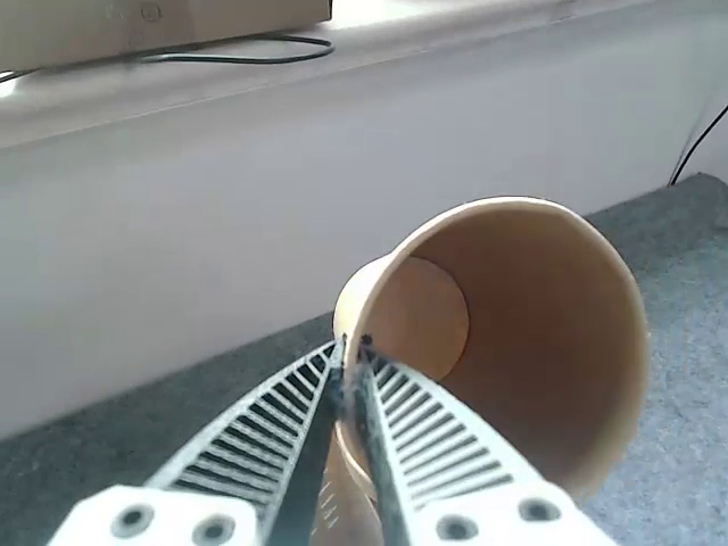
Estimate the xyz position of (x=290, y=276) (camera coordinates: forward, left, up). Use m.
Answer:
(0.455, 0.065, -0.004)

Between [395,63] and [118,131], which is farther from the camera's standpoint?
[395,63]

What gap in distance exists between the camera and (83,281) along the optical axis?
14.66 inches

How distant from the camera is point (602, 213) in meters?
0.594

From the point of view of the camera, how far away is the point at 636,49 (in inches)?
18.60

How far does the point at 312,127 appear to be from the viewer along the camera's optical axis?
0.376 metres

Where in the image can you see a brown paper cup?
[535,341]

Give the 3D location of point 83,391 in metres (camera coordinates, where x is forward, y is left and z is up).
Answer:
(0.433, 0.236, -0.100)

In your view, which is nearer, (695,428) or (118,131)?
(118,131)

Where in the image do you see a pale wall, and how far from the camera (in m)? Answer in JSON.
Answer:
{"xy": [226, 204], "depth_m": 0.384}

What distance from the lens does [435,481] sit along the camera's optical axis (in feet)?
0.285

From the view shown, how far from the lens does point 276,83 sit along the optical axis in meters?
0.320

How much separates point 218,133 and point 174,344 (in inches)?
7.66

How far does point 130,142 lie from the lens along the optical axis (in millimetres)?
326

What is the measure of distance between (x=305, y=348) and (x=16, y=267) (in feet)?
0.761

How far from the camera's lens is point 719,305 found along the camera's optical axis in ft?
1.576

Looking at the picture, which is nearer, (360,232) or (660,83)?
(360,232)

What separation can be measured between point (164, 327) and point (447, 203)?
0.275 meters

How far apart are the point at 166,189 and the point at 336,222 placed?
141mm
